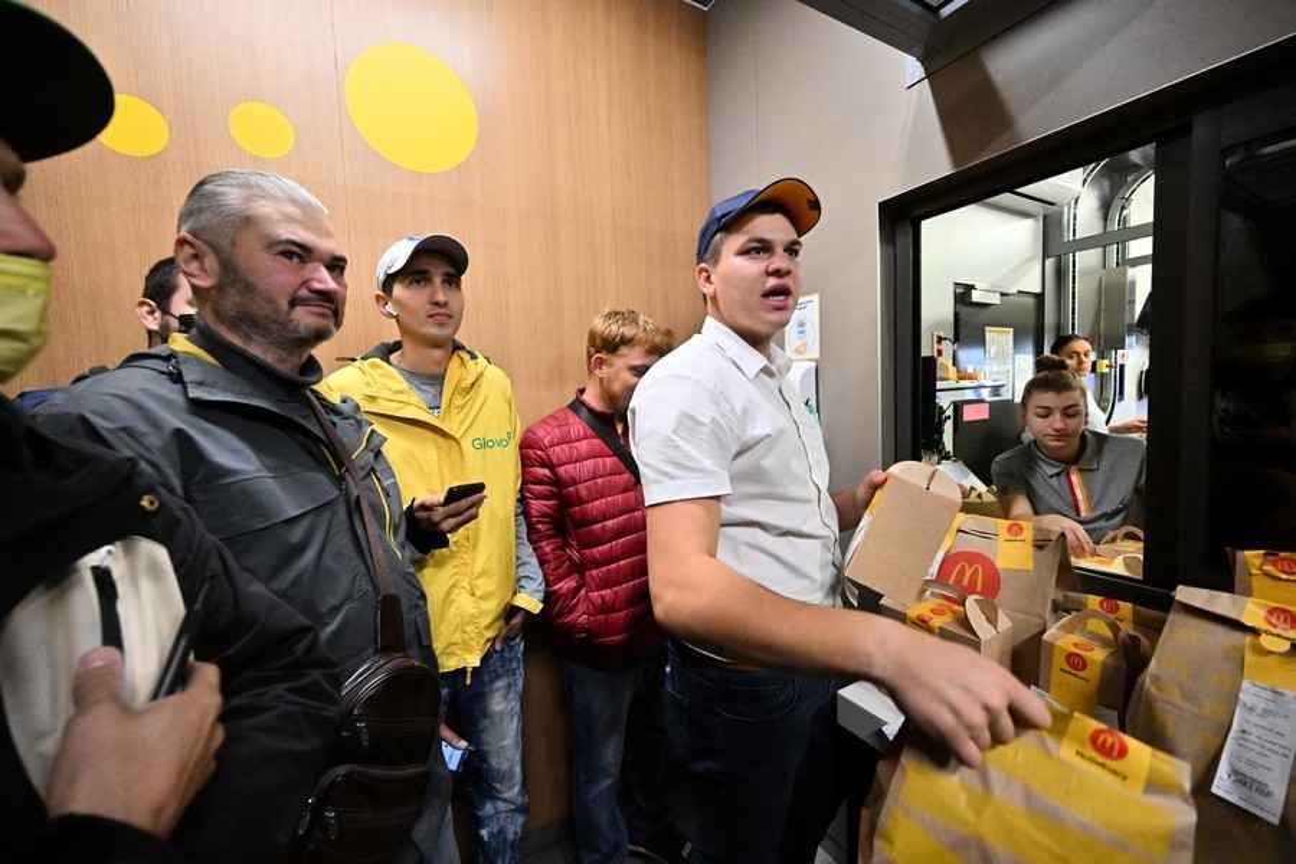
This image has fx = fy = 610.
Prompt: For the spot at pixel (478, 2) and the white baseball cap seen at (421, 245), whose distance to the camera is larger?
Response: The spot at pixel (478, 2)

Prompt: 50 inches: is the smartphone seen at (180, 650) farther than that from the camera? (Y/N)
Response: N

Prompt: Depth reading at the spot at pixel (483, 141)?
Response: ~63.1 inches

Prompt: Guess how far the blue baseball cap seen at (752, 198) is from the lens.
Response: ~39.1 inches

